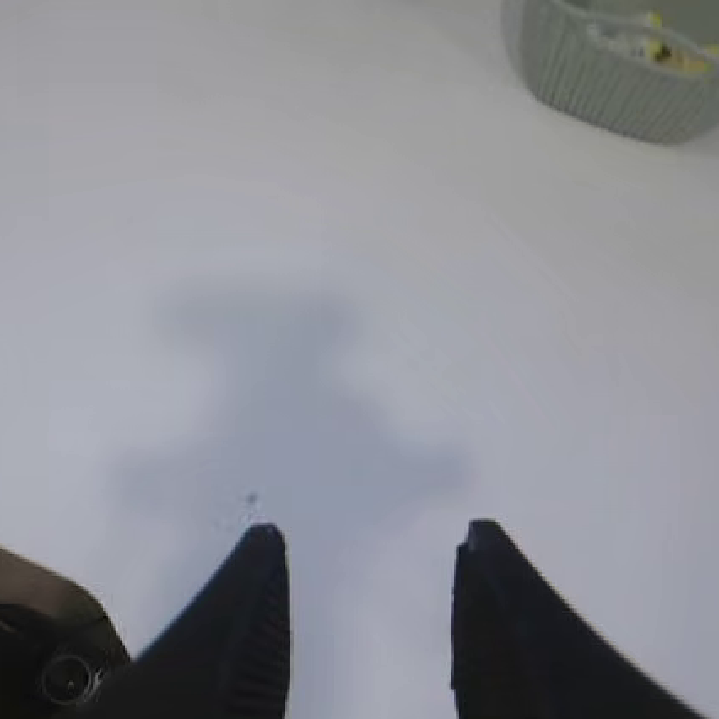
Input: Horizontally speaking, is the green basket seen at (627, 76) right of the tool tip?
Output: Yes.
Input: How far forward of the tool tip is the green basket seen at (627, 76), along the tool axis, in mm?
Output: 384 millimetres.
